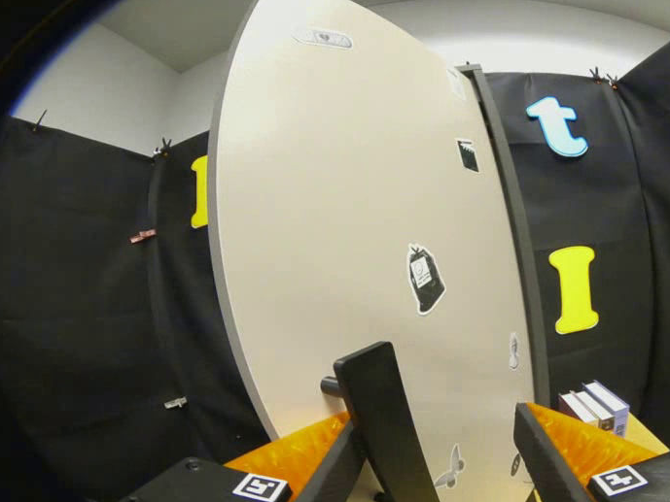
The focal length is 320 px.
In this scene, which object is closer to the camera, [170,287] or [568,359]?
[568,359]

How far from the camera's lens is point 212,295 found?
3.228 ft

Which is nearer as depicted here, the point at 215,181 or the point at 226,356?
the point at 215,181

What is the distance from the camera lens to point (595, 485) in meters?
0.040

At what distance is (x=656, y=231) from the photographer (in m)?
0.604

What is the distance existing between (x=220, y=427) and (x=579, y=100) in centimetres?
181.6

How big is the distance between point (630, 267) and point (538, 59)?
36.78 inches

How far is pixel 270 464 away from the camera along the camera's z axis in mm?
89

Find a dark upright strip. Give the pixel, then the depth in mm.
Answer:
(514, 223), 351 mm

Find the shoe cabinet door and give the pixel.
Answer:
(334,205)

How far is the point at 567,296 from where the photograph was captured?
28.98 inches

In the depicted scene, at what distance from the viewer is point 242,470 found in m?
0.083

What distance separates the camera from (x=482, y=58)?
0.869 meters

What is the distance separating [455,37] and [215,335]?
1481mm

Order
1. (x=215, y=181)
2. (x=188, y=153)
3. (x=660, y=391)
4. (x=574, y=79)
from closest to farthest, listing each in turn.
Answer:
(x=215, y=181), (x=660, y=391), (x=574, y=79), (x=188, y=153)

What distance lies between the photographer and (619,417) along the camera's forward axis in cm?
30.6

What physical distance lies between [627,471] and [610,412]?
0.542 meters

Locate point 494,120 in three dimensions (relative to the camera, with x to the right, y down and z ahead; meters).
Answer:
(0.201, -0.213, 0.364)

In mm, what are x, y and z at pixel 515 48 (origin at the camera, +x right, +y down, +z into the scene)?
(575, -920, 827)
